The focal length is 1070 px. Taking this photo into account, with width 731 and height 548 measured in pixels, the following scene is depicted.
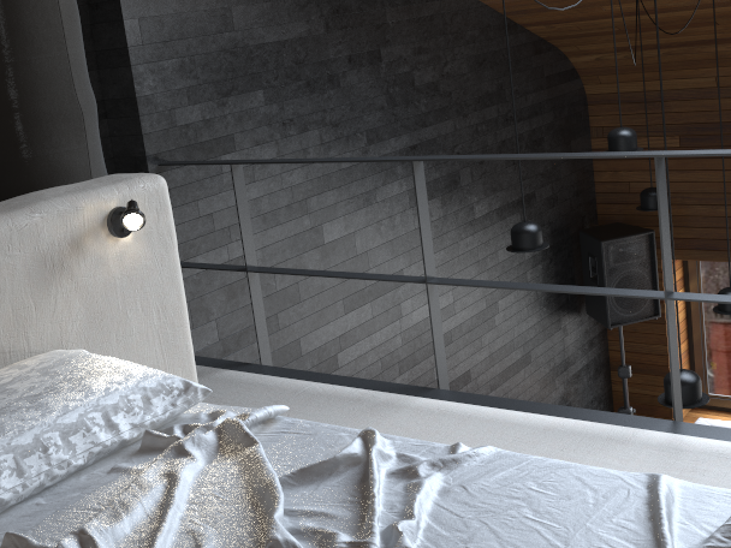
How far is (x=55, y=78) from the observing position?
139 inches

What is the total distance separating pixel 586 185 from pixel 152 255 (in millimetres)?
5977

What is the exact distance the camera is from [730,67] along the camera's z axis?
7.61 metres

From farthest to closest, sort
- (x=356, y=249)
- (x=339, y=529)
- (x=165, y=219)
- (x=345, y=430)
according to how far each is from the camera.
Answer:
(x=356, y=249)
(x=165, y=219)
(x=345, y=430)
(x=339, y=529)

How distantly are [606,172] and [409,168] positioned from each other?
265cm

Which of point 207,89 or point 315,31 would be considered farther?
point 315,31

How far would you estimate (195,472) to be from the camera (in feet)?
7.05

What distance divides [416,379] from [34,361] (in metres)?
4.28

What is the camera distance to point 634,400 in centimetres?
892

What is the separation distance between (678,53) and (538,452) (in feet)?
16.2

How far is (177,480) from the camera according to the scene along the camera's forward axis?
208 cm

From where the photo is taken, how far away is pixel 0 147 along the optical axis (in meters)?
3.51

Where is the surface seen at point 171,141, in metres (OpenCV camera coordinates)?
(-0.89, -0.61, 4.83)

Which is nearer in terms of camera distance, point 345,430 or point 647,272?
point 345,430

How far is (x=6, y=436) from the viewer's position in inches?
83.7

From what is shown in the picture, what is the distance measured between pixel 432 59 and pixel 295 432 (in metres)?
4.61

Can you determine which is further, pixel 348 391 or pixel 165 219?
pixel 348 391

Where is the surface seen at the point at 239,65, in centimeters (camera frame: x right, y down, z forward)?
(-62, -102, 517)

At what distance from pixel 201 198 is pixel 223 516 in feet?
10.5

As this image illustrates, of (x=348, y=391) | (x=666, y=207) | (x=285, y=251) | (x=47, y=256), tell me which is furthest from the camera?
(x=285, y=251)

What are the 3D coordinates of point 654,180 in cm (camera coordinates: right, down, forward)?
(223, -72, 828)

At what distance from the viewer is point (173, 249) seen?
10.00 feet

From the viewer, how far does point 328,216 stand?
5800mm
